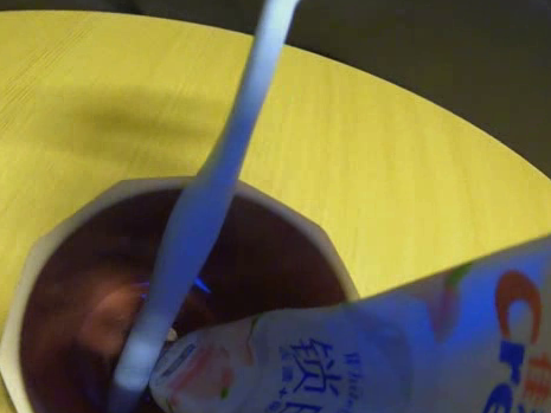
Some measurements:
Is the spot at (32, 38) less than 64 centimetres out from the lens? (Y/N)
Y
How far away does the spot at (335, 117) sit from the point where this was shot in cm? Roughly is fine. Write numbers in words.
Thirty-one centimetres
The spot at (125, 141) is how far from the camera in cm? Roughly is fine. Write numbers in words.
Twenty-four centimetres
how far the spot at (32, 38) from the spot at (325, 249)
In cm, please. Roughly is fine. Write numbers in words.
Thirty-seven centimetres
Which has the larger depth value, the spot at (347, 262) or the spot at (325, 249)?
The spot at (347, 262)
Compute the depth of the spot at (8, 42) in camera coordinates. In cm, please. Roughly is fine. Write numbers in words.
Twenty-eight centimetres
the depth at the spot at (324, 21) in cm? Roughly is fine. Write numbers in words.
Thirty-two centimetres
